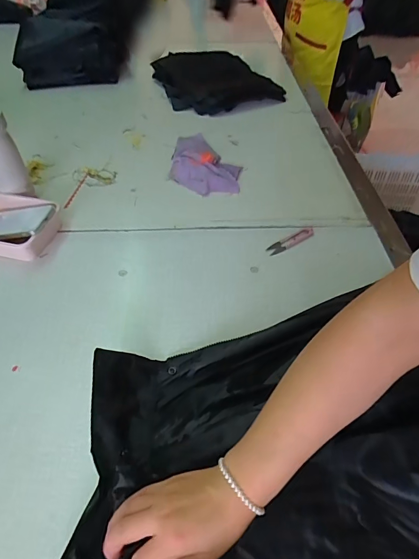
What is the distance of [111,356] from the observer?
0.457m

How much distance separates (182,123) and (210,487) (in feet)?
2.980

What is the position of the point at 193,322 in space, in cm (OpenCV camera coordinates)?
(-2.4, 6.5, 55.2)

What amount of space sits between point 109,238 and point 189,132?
1.486ft

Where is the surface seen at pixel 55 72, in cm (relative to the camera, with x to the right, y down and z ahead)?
(-46.9, -63.0, 111.7)

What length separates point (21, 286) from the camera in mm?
591

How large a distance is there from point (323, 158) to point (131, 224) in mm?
631

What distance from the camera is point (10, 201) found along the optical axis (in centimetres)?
68.5

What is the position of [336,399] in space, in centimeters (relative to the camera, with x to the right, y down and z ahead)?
(11.1, 10.5, 32.2)

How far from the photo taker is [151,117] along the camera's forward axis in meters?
0.980

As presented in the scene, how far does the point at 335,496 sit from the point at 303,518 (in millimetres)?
42

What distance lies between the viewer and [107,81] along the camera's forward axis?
1.123 meters

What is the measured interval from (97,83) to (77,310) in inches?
34.30

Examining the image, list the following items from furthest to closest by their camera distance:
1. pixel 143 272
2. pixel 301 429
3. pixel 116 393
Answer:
pixel 143 272, pixel 116 393, pixel 301 429

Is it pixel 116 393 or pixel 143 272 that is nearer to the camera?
pixel 116 393

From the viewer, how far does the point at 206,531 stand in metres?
0.313

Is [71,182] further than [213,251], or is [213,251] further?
[71,182]

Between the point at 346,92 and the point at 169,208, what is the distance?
2023 mm

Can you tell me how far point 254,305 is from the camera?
0.575m

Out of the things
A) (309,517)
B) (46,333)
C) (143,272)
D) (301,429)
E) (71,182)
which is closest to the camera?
(301,429)

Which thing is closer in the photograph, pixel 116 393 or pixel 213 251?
pixel 116 393

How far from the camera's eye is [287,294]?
0.588 meters

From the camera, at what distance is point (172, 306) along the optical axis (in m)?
0.571
